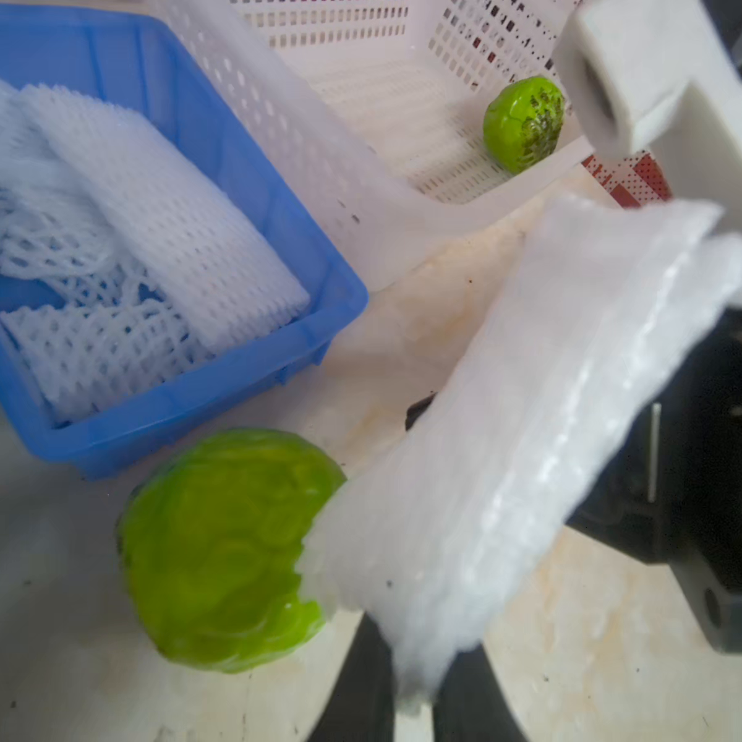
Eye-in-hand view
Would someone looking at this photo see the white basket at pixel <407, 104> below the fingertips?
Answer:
No
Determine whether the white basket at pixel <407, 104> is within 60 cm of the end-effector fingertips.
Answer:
Yes
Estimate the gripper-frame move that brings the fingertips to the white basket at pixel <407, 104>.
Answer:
Left: 0.4 cm; up: 11.7 cm; forward: 39.5 cm
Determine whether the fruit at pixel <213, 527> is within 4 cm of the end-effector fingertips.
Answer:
No
